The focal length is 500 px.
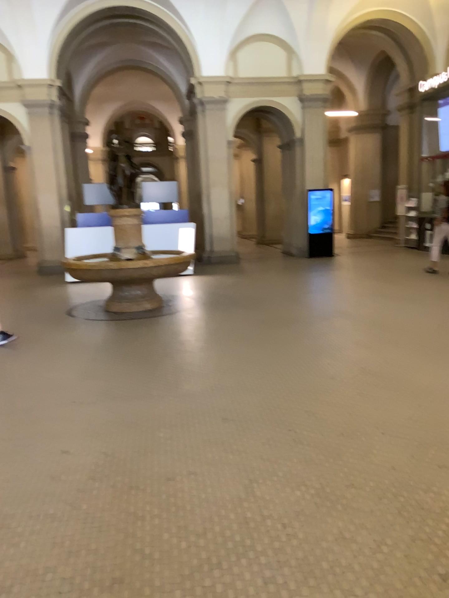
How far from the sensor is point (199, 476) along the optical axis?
2693 millimetres

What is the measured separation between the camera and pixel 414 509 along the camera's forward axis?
2.32 meters

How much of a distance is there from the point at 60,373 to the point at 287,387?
207cm

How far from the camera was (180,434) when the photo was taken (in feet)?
10.5

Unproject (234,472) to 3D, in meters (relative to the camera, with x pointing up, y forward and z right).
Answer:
(-0.96, 2.73, 0.05)

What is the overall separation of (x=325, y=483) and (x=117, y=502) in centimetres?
106

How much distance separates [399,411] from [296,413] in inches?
27.4

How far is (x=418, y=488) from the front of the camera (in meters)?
2.48

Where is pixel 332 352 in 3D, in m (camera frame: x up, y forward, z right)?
(-0.53, 4.72, 1.01)

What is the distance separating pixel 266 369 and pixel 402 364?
1168 millimetres

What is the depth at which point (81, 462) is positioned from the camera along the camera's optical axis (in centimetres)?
290

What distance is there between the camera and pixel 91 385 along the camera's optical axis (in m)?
4.18

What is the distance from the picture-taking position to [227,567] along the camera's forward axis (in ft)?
6.60

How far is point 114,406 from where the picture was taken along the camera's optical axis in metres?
3.71

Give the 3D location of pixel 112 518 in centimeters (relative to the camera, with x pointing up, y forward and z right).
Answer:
(-105, 236, -54)

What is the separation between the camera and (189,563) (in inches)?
80.7

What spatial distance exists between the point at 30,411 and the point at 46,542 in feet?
5.34
